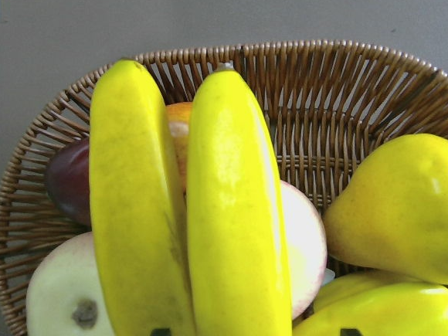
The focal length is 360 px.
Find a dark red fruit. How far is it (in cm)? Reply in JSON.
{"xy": [66, 173], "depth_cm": 20.0}
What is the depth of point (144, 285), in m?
0.146
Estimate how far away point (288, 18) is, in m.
0.247
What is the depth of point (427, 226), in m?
0.162
